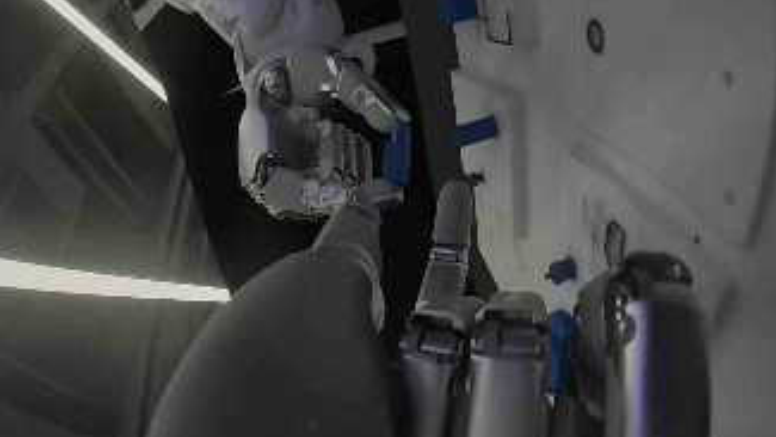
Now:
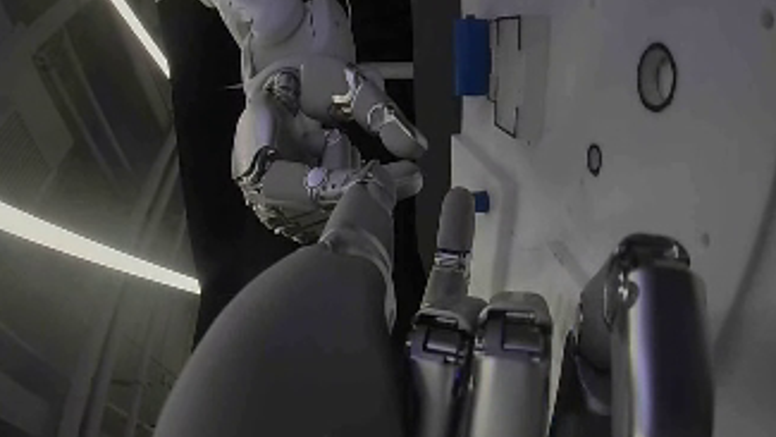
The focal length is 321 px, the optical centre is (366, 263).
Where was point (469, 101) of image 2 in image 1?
[460, 28]
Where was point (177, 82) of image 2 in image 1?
[175, 103]
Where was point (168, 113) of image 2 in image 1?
[172, 136]
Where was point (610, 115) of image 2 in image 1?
out of view
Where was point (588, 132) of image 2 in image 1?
[584, 9]
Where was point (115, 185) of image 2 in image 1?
[133, 218]
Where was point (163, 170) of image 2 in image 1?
[177, 192]
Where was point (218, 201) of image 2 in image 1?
[234, 206]
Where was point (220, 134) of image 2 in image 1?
[223, 144]
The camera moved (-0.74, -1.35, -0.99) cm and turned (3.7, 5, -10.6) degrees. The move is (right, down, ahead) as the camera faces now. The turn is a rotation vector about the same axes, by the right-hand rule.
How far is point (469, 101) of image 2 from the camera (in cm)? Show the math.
Same point in image 1: (460, 28)
Lens distortion: too large to triangulate
Estimated depth: about 32.5 cm
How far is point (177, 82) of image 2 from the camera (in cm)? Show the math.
Same point in image 1: (175, 103)
Lens distortion: too large to triangulate
Estimated depth: about 111.8 cm
